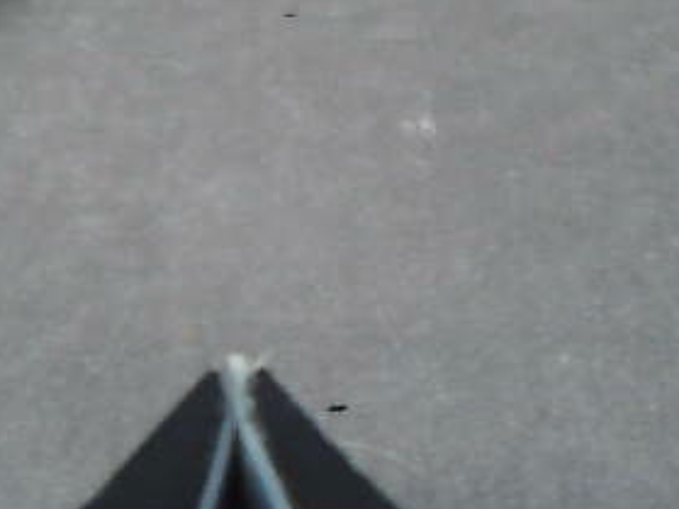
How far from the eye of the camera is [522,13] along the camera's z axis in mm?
495

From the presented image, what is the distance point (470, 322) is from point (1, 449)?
5.36 inches

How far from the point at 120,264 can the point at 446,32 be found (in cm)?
20.6

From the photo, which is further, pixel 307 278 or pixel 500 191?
pixel 500 191

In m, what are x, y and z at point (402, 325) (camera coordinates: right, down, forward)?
(0.018, 0.020, 0.322)

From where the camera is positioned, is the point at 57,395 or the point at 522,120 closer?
the point at 57,395

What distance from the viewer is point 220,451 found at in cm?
10.6

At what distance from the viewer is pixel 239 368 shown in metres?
0.136

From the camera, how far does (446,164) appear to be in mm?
391

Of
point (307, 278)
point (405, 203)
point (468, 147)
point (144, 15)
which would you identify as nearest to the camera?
point (307, 278)

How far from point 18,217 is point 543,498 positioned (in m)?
0.188

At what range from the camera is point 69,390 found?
0.964ft

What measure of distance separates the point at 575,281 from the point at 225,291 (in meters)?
0.106

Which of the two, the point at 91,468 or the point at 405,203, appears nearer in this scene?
the point at 91,468

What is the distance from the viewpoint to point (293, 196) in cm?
37.1

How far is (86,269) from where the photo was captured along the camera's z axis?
33.4cm

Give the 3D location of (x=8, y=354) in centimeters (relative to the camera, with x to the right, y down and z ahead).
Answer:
(-9.3, 2.8, 30.3)

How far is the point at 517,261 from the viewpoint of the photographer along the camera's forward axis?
0.348 meters

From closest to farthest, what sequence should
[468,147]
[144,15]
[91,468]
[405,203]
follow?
[91,468] < [405,203] < [468,147] < [144,15]

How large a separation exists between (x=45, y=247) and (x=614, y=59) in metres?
0.249

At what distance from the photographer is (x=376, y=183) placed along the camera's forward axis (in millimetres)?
380

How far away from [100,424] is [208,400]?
17.7 cm

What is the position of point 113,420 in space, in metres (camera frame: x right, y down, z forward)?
(-0.059, 0.043, 0.286)
